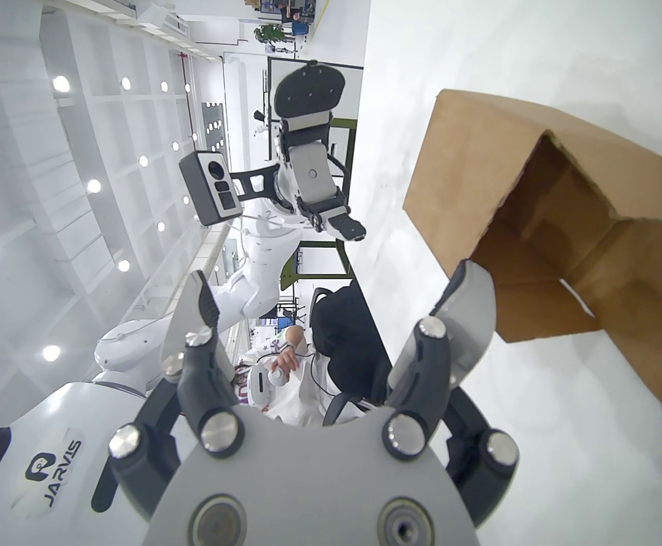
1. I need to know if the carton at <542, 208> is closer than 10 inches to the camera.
Yes.
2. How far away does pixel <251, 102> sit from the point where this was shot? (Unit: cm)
528.4 centimetres.
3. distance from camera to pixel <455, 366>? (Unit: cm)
7.5 centimetres.
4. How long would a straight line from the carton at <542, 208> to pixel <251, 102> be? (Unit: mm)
6393 millimetres.
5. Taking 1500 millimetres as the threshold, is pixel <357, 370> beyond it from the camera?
No.
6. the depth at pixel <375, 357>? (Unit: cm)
76.8 centimetres.
